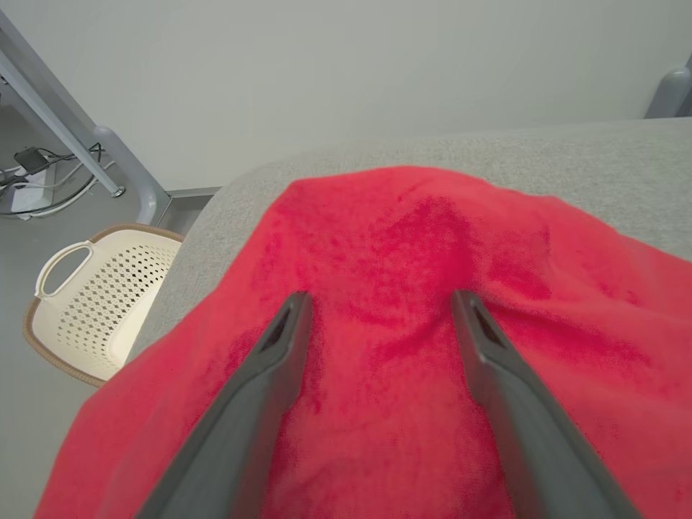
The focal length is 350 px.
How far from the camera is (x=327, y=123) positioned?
618 millimetres

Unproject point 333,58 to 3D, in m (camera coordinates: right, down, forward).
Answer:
(-0.017, -0.290, 0.528)

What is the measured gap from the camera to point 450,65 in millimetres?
506

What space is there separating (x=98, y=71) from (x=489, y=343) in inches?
28.99

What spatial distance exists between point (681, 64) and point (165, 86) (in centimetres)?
77.6

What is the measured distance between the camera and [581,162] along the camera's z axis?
0.226 m

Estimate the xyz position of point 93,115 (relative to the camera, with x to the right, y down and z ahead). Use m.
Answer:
(-0.440, -0.251, 0.673)

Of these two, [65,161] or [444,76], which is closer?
[444,76]

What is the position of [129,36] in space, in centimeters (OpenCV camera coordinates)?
(-30.8, -31.9, 54.6)

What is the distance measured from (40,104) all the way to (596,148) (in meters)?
0.872

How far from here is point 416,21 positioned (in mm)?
467

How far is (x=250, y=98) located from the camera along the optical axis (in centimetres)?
60.2

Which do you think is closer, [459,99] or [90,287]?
[459,99]

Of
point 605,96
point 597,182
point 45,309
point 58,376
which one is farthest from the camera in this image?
point 58,376

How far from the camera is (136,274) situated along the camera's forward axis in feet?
2.444

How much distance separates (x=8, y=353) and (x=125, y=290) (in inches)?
12.51

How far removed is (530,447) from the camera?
5.7 cm

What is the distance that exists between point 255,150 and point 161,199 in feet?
0.942

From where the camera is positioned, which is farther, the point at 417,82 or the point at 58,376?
the point at 58,376

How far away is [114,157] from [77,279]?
9.72 inches

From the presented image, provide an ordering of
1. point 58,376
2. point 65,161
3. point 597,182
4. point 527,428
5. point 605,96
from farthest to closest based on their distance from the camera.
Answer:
point 65,161 → point 58,376 → point 605,96 → point 597,182 → point 527,428

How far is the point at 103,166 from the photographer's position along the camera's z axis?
110.8 cm

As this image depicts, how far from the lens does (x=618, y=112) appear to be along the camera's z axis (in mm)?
508
